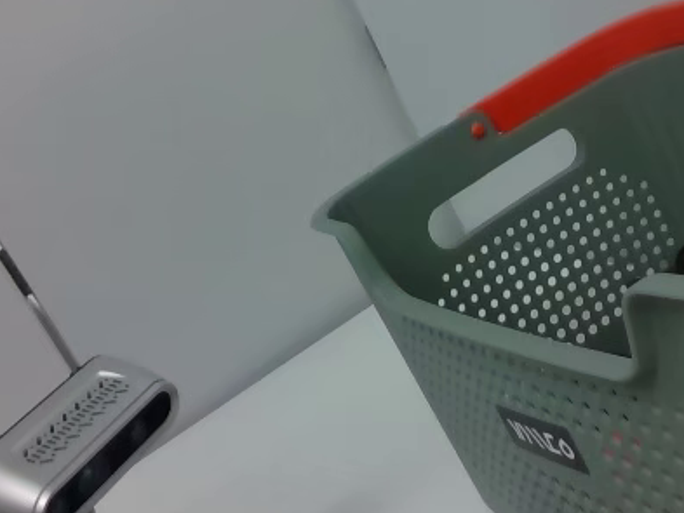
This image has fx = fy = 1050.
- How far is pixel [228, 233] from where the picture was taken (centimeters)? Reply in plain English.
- The distance between the lens and pixel [228, 233] is 94.6 centimeters.
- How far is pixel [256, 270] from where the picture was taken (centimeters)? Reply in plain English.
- The distance between the lens and pixel [256, 270] is 96.0 centimeters.
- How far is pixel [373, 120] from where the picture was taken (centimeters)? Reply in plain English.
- The distance between the lens and pixel [373, 120] is 98.1 centimeters.
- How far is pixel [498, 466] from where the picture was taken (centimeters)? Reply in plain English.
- The distance between the lens and pixel [498, 466] is 51.2 centimeters.
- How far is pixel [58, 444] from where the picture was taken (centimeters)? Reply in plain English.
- The distance between the lens and pixel [58, 444] is 43.0 centimeters.
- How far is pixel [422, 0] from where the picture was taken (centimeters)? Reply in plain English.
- The distance between the lens and pixel [422, 0] is 86.0 centimeters.
